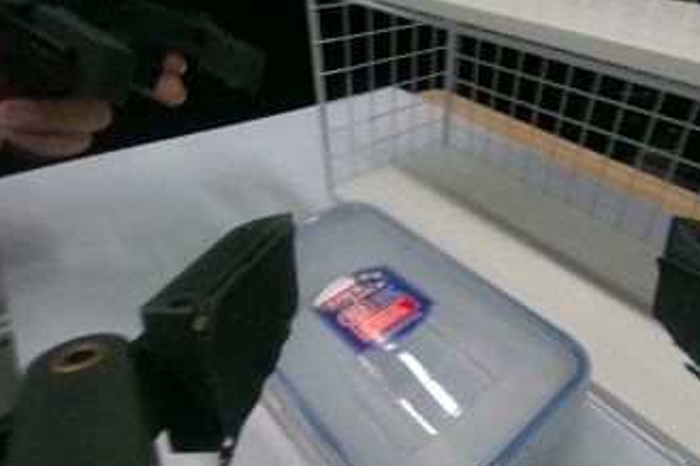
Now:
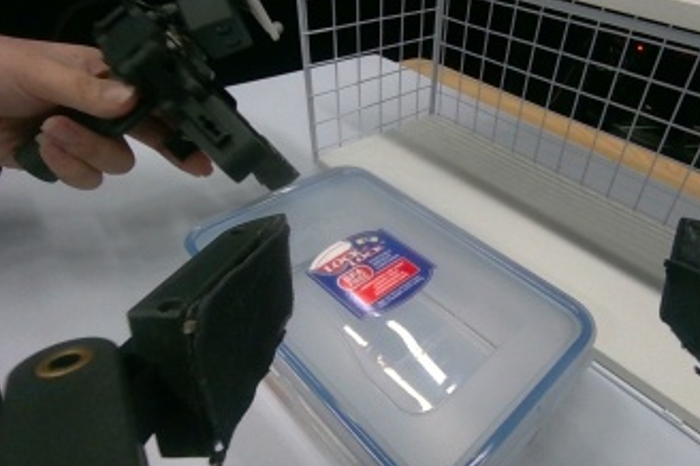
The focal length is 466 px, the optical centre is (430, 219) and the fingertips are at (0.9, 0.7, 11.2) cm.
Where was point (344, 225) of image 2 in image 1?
[350, 261]
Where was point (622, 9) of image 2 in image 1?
[621, 63]
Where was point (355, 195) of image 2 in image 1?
[361, 231]
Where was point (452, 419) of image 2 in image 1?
[445, 454]
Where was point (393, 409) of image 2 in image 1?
[388, 446]
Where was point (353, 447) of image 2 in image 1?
out of view
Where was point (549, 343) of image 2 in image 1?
[547, 376]
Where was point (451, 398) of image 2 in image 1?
[446, 432]
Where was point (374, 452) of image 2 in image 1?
out of view
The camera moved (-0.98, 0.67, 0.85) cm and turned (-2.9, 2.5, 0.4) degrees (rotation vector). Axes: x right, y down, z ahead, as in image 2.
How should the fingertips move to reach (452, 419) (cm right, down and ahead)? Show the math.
Same point in image 1: (445, 454)
Lens distortion: small
Corrected for the turn = (445, 454) rotated by (2.9, -2.5, -0.4) degrees = (426, 425)
Disparity in x = 426 - 452 = -26 px
Pixels from centre = 426 - 430 = -4 px
Depth = (focal length * move right - pixels from centre * move ahead) / disparity = (466 * (-0.98) - (-4) * 0.85) / (-26) = (-456.68 - (-3.4)) / (-26) = -453.28 / (-26) = 17.4 cm
Right of the camera = (x - centre x) * depth / focal length = (452 - 430) * 17.4 / 466 = 0.8 cm
Down from the camera = (y - centre y) * depth / focal length = (419 - 219) * 17.4 / 466 = 7.5 cm
Offset = (right, down, depth) - fingertips = (0.8, 7.5, 17.4) - (0.9, 0.7, 11.2) = (-0.1, 6.8, 6.2) cm
Between the fingers? no
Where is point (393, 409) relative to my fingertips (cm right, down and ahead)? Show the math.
Same point in image 1: (388, 446)
Lens distortion: small
Corrected for the turn = (388, 446) rotated by (2.9, -2.5, -0.4) degrees = (370, 419)
Disparity in x = 370 - 393 = -23 px
Pixels from centre = 370 - 430 = -60 px
Depth = (focal length * move right - pixels from centre * move ahead) / disparity = (466 * (-0.98) - (-60) * 0.85) / (-23) = (-456.68 - (-51)) / (-23) = -405.68 / (-23) = 17.6 cm
Right of the camera = (x - centre x) * depth / focal length = (393 - 430) * 17.6 / 466 = -1.4 cm
Down from the camera = (y - centre y) * depth / focal length = (409 - 219) * 17.6 / 466 = 7.2 cm
Offset = (right, down, depth) - fingertips = (-1.4, 7.2, 17.6) - (0.9, 0.7, 11.2) = (-2.3, 6.5, 6.4) cm
Between the fingers? no
